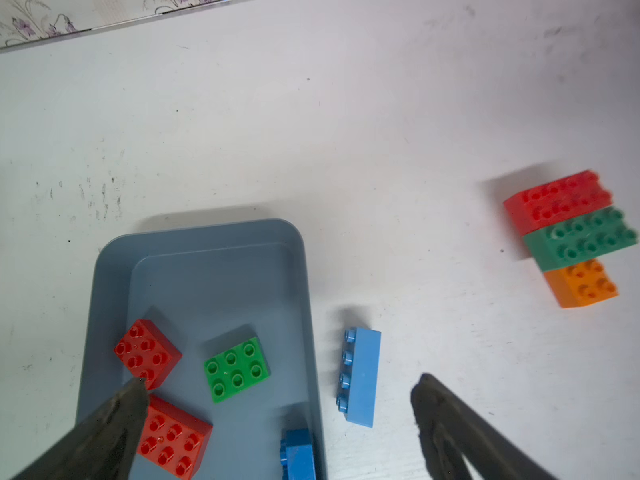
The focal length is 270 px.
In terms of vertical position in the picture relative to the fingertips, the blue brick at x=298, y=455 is further down.
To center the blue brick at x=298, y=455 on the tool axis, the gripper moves 0.011 m to the right and 0.131 m down.
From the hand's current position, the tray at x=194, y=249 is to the left.
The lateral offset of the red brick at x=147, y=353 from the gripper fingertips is 0.117 m to the left.
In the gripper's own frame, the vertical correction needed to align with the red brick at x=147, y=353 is 0.102 m down.
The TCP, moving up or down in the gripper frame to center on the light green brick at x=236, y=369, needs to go 0.105 m down.
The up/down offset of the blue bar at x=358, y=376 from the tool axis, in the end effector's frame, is 0.095 m down.
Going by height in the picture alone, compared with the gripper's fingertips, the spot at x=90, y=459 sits lower.
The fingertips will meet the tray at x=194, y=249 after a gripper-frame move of 0.090 m to the left, 0.047 m down and 0.177 m forward.
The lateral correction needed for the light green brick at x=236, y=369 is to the left.
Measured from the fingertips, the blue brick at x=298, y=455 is 0.138 m away.
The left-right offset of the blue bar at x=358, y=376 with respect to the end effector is 0.058 m to the right.
